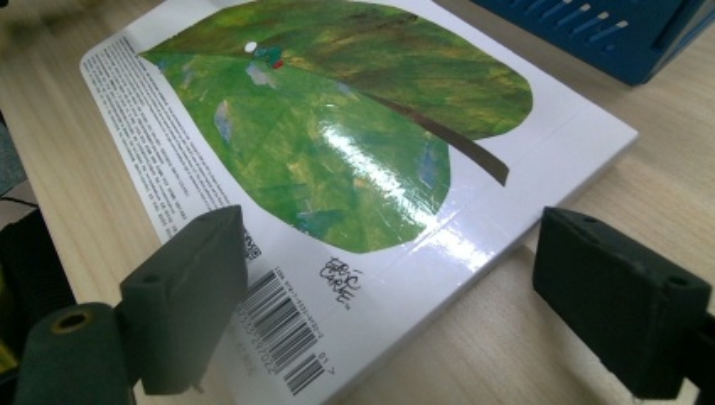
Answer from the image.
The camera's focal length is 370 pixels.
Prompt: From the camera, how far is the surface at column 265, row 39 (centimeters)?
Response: Approximately 14.0 centimeters.

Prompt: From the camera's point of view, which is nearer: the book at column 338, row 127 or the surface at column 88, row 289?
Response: The book at column 338, row 127.

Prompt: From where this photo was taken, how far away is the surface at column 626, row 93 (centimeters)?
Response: Approximately 12.6 centimeters.

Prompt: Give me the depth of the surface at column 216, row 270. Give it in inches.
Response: Approximately 2.9 inches.

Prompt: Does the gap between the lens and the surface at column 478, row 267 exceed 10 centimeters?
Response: No.

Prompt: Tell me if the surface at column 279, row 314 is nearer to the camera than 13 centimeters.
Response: Yes.

